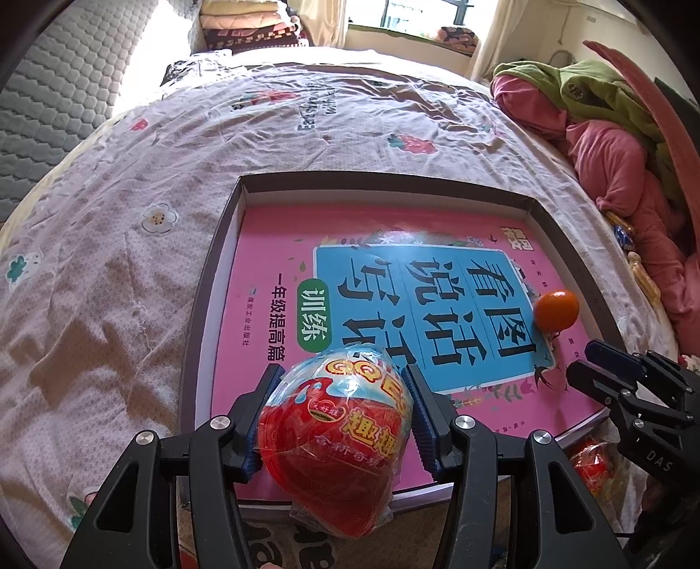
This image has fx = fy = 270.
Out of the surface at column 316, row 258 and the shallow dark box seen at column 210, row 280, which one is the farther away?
the surface at column 316, row 258
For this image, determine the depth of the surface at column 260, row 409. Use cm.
approximately 8.3 centimeters
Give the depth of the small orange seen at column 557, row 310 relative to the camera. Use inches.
approximately 5.9 inches
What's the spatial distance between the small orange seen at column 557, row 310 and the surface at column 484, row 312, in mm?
approximately 58 millimeters
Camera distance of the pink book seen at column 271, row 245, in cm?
approximately 19.1 centimeters
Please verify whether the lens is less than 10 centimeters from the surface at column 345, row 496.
yes
